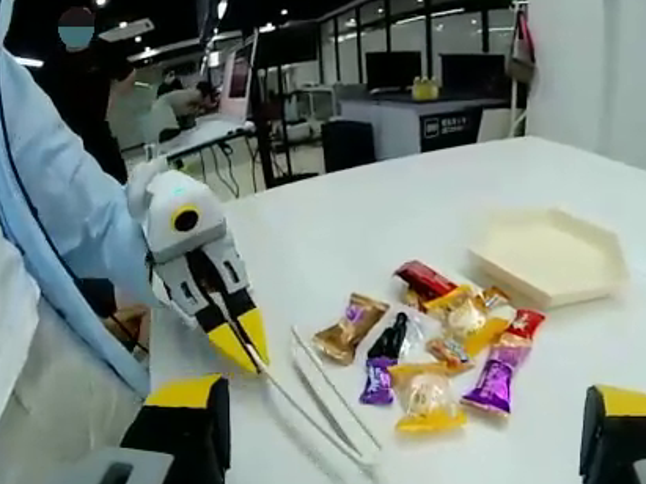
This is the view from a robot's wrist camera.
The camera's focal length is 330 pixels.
- Checking: how far is pixel x=495, y=256 from my camera right now? Give it in cm. Return JSON.
- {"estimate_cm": 38.0}
- Checking: how far is pixel x=304, y=82 from my camera right now? Give it in cm. Return JSON.
- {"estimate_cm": 524.2}
- Checking: how far is pixel x=499, y=382 from my camera right now? Give it in cm. Return JSON.
- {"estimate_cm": 21.4}
- Checking: how far is pixel x=354, y=302 from my camera right now? Give it in cm. Return JSON.
- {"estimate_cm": 33.6}
- Checking: how far is pixel x=337, y=63 from my camera right now? Give it in cm. Return JSON.
- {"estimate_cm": 578.9}
